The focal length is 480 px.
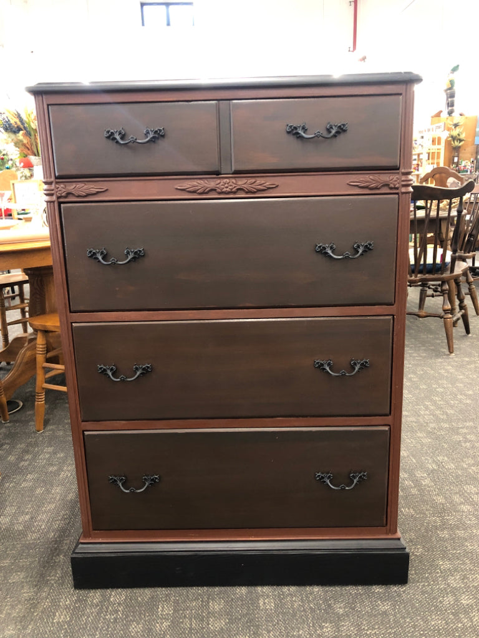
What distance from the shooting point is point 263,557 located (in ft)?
4.23

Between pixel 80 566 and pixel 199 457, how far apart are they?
438mm

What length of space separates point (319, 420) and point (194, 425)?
32 centimetres

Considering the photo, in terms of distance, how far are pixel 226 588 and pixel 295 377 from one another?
612mm

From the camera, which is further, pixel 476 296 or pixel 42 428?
pixel 476 296

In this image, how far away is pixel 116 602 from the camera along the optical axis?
1.26 meters

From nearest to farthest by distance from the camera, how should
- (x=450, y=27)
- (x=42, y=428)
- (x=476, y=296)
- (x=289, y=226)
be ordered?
(x=289, y=226), (x=42, y=428), (x=476, y=296), (x=450, y=27)

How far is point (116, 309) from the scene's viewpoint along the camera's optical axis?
1165mm

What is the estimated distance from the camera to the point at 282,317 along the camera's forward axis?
46.2 inches

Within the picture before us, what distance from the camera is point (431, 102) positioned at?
22.9 feet

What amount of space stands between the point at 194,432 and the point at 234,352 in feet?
0.78

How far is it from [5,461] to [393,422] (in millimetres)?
1563

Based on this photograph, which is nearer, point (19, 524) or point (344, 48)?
point (19, 524)

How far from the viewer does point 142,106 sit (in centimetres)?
106

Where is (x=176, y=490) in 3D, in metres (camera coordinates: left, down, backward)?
(0.17, 0.45, -1.28)

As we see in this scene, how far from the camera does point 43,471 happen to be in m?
1.88

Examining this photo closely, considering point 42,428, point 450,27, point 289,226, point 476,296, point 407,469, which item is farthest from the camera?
point 450,27

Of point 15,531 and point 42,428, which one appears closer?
point 15,531

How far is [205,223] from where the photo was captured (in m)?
1.12

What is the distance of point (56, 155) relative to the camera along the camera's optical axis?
1072 mm

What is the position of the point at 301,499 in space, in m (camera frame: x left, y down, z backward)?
(-0.16, 0.48, -1.28)

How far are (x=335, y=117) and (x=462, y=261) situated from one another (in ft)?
9.35

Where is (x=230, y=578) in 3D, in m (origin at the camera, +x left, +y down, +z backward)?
(0.02, 0.70, -1.30)
